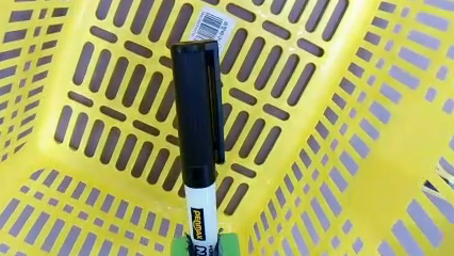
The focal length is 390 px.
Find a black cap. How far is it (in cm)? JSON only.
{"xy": [196, 58], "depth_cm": 11.5}
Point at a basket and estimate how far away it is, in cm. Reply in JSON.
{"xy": [14, 203], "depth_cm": 25.6}
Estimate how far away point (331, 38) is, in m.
0.25
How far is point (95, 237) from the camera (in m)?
0.26
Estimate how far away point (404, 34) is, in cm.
19.5
